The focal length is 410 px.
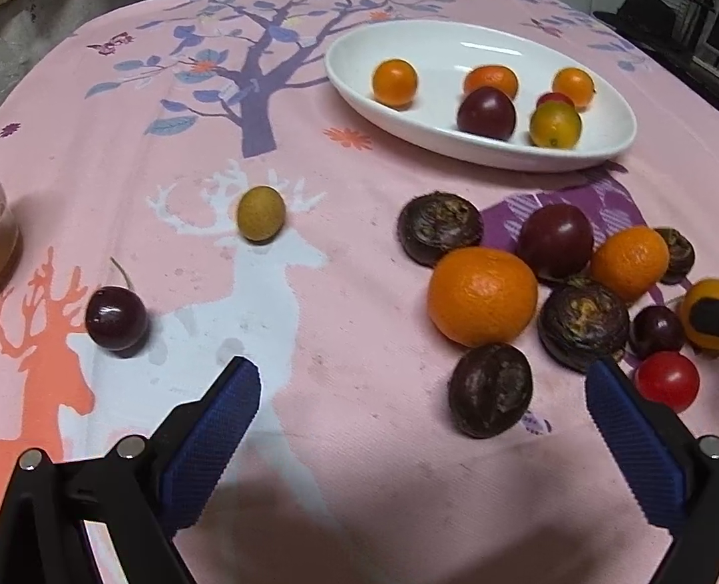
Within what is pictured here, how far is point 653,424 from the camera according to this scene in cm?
6.9

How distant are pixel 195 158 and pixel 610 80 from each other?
44.0 centimetres

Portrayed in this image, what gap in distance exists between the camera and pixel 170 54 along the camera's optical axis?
13.92 inches

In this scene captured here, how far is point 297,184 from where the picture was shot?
23.0 centimetres

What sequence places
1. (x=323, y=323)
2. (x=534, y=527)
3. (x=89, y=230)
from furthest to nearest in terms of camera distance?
(x=89, y=230) → (x=323, y=323) → (x=534, y=527)

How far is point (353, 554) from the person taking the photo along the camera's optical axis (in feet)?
0.393

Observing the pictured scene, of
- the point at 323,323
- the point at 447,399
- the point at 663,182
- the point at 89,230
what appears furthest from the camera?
the point at 663,182

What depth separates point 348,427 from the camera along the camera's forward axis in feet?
0.488

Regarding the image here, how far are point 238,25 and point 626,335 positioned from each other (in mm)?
492

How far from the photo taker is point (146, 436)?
14.1 cm

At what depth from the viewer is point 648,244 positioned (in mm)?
157

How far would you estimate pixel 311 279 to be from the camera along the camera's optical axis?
7.54 inches

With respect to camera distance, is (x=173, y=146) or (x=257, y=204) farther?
(x=173, y=146)

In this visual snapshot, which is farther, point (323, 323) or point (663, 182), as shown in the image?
point (663, 182)

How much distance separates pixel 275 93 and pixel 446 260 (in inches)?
8.78

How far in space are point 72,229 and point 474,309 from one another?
22.9 centimetres

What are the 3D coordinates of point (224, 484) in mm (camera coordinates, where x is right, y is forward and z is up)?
(-51, 133, -70)

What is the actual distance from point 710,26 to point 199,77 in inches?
66.63

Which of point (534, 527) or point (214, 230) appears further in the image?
point (214, 230)

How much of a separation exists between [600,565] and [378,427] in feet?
0.339

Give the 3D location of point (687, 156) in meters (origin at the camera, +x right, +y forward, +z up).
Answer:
(0.300, 0.273, 0.120)

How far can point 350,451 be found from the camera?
0.468 feet

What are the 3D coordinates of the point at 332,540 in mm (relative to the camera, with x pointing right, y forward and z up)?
(-12, 123, -86)
